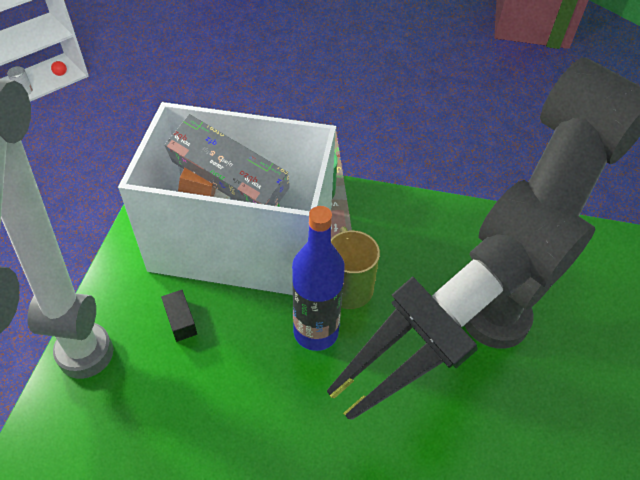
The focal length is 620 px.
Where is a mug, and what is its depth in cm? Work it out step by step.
Position in the image: (357, 259)
Edge pixels: (353, 231), (364, 304)
Span in the image = sqrt((364 - 353)**2 + (304 - 231)**2) = 74 px
Real span ~ 12.8 cm
Distance from the camera = focal length * real span / span in the image = 620 * 12.8 / 74 = 107.2 cm
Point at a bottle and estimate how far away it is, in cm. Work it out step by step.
Position in the image: (317, 285)
Edge pixels: (292, 278), (343, 278)
Span in the image = 343 - 292 = 51 px
Real span ~ 7.3 cm
Distance from the camera = focal length * real span / span in the image = 620 * 7.3 / 51 = 88.7 cm
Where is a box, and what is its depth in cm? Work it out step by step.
Position in the image: (179, 315)
Edge pixels: (172, 293), (186, 337)
Span in the image = sqrt((186 - 172)**2 + (337 - 293)**2) = 46 px
Real span ~ 7.8 cm
Distance from the camera = focal length * real span / span in the image = 620 * 7.8 / 46 = 105.1 cm
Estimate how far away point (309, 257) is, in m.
0.853
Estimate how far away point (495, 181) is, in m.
2.528
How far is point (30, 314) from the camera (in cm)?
87.4
